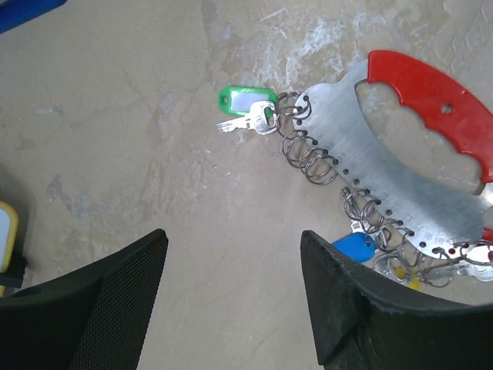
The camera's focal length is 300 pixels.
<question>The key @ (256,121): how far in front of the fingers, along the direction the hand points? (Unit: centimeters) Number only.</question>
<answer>11.2</answer>
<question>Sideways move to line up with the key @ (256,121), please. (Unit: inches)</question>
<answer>0.5 to the right</answer>
